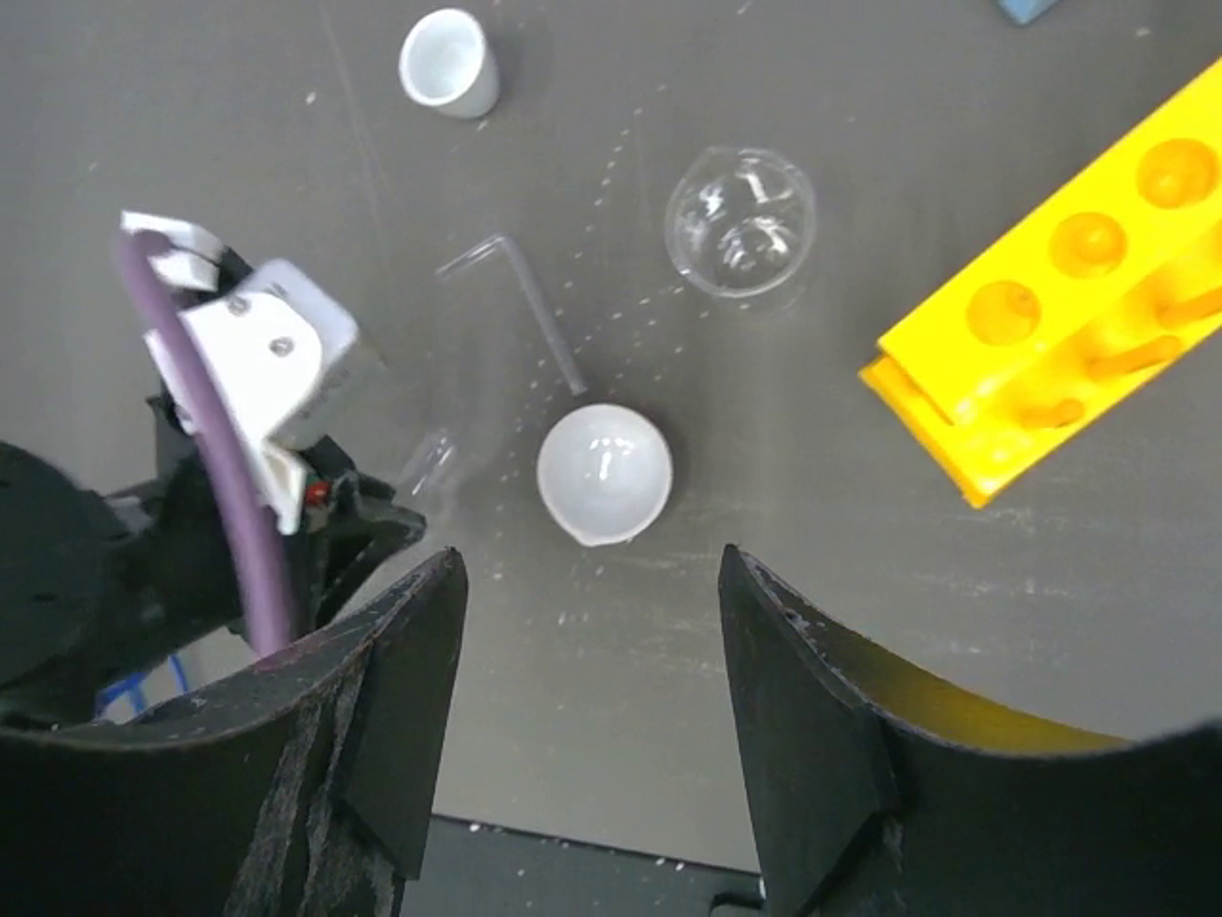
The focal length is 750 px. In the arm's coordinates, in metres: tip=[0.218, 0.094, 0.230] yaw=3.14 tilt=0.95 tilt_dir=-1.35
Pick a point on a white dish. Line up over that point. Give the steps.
White dish: pixel (604, 469)
Going straight down, the gripper lands at: (735, 528)
Offset right in the picture ≈ -0.061 m
Offset up in the picture ≈ 0.028 m
Picture right, in the arm's axes = (cos(yaw), sin(yaw)) = (cos(3.14), sin(3.14)) = (-1.000, 0.002)
Picture up, in the arm's axes = (-sin(yaw), cos(yaw)) = (-0.002, -1.000)
Move = offset right × picture right + offset up × picture up = -0.061 × (-1.000, 0.002) + 0.028 × (-0.002, -1.000) = (0.061, -0.028) m
New position = tip + move = (0.218, 0.094) + (0.061, -0.028) = (0.279, 0.066) m
Distance to move = √(0.061² + (-0.028)²) = 0.067 m
Lined up to begin with (within 0.02 m)? 0.067 ≥ 0.02, so no
